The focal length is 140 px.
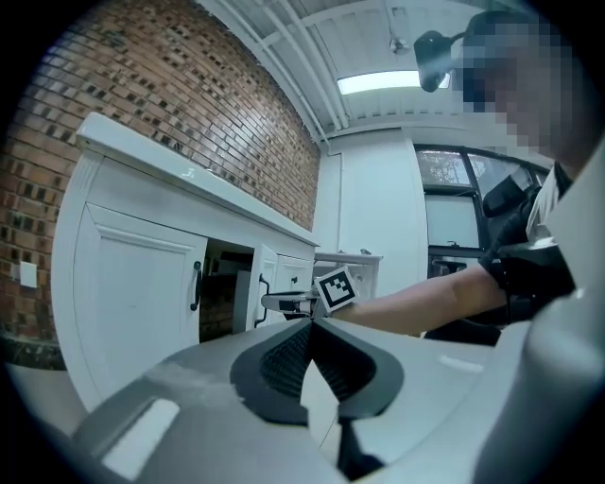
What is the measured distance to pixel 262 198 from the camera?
42.14 inches

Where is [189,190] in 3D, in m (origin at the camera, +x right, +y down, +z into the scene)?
(-0.276, -0.126, 0.275)

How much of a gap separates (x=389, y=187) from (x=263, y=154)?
144.2cm

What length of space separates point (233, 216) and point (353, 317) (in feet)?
1.35

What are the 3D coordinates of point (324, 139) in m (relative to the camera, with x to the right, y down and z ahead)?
(0.309, -1.628, 1.935)

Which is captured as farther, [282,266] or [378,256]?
[378,256]

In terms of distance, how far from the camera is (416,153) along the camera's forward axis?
59.28 inches

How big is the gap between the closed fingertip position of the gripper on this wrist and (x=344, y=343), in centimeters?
4.3

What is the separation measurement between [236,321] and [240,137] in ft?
3.86

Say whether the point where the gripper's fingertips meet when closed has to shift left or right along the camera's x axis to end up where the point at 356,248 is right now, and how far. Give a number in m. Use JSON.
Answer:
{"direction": "right", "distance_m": 0.571}

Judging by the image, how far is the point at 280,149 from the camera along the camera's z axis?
121.9 cm

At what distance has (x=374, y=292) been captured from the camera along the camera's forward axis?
3.358 feet

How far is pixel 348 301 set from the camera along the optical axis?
0.792 ft

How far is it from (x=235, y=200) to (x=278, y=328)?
1.214ft

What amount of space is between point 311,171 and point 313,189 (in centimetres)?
24.2

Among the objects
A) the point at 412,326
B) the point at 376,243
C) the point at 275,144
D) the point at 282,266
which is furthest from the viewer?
the point at 376,243

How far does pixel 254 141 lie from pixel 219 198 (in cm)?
94.9

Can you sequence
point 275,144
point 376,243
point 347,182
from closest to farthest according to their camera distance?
1. point 275,144
2. point 376,243
3. point 347,182

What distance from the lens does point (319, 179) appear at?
1.92 m

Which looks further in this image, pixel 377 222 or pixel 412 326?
pixel 377 222

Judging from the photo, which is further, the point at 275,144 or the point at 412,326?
the point at 275,144

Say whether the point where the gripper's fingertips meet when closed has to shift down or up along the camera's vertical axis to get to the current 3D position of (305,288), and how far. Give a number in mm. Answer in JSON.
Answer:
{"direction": "down", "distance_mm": 206}

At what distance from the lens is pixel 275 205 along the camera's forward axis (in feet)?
3.96

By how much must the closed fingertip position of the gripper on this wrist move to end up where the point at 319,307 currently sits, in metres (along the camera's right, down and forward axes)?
(0.018, 0.065, 0.137)

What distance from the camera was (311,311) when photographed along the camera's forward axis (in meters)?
0.26

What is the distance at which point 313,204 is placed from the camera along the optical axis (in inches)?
71.56

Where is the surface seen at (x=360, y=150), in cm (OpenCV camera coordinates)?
(79.7, -132.7, 175.9)
